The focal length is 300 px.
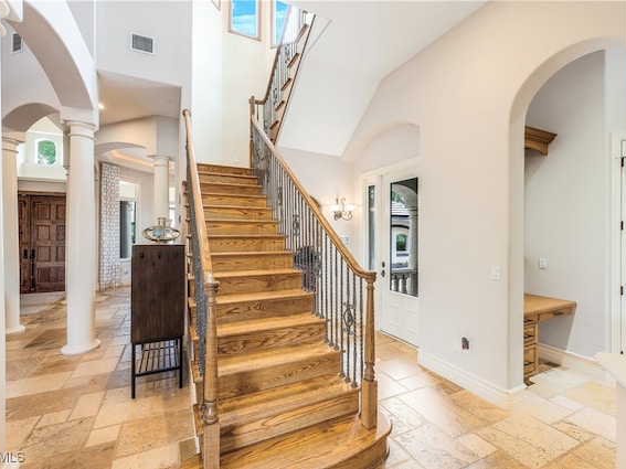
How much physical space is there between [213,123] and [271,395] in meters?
4.68

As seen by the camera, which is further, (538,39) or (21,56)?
(21,56)

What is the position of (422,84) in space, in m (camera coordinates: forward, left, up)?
(3.47, -1.22, 1.69)

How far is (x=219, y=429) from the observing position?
1649mm

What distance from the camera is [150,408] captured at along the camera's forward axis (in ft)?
8.42

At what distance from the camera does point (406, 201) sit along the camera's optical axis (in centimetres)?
443

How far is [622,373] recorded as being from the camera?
51.9 inches

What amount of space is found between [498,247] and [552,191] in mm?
1536

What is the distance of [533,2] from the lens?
250 centimetres

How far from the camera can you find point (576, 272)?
135 inches

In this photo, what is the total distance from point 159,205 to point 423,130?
16.2 feet

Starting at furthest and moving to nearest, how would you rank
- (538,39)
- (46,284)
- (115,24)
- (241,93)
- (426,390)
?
1. (46,284)
2. (241,93)
3. (115,24)
4. (426,390)
5. (538,39)

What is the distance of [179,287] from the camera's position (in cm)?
295

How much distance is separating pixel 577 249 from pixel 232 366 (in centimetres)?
374

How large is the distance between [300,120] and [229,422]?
12.5 feet

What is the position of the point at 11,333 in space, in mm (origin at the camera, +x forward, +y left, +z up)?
(4290, 4443, -1464)

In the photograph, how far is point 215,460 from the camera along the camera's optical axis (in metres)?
1.62

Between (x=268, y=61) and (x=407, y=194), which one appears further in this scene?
(x=268, y=61)

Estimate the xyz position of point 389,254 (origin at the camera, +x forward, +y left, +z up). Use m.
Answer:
(4.60, -1.13, -0.30)

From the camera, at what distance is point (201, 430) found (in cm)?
175

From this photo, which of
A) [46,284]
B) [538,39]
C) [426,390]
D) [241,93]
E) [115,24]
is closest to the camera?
[538,39]

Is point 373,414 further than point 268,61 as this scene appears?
No

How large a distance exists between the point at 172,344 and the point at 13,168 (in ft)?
12.2
